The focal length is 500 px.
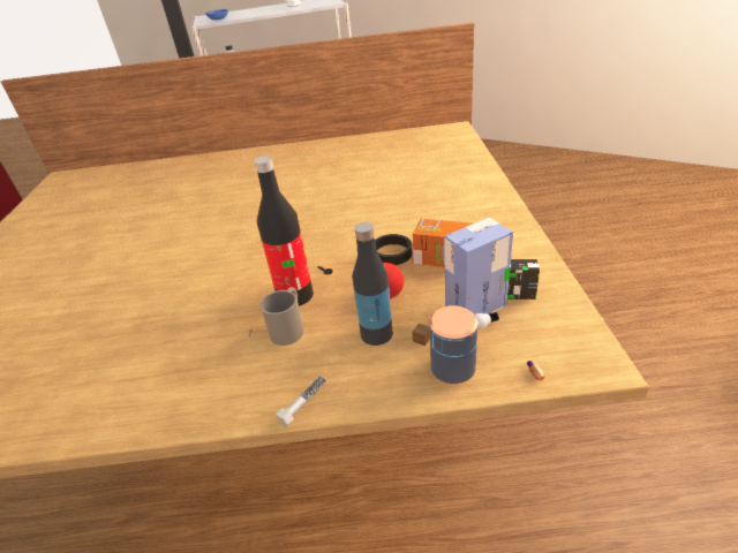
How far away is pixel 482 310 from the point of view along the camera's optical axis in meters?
0.914

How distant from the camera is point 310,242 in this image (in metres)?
1.193

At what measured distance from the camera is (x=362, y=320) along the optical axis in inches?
34.28

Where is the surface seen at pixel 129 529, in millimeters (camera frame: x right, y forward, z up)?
(-689, 1439, -729)

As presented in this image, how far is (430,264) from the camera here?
107.0 centimetres

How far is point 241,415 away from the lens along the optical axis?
801 mm

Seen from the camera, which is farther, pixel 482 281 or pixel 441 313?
pixel 482 281

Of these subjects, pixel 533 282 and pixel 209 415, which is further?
pixel 533 282

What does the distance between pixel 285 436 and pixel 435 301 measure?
0.385m

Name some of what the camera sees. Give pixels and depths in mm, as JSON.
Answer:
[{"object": "box", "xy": [479, 266], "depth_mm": 847}, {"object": "bottle", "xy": [371, 289], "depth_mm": 819}, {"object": "bolt", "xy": [299, 402], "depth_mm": 786}]

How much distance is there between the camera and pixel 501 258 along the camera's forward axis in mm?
866

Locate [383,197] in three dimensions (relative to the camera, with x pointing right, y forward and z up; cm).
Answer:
(3.9, 133.7, 21.1)

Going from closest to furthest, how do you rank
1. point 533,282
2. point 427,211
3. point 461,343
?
1. point 461,343
2. point 533,282
3. point 427,211

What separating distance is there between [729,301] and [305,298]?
1.794 metres

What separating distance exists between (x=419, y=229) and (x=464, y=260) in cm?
23.4

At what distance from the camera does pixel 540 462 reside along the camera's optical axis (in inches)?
58.30

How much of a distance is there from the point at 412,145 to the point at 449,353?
98.9 centimetres

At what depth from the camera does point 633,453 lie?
1.476 m
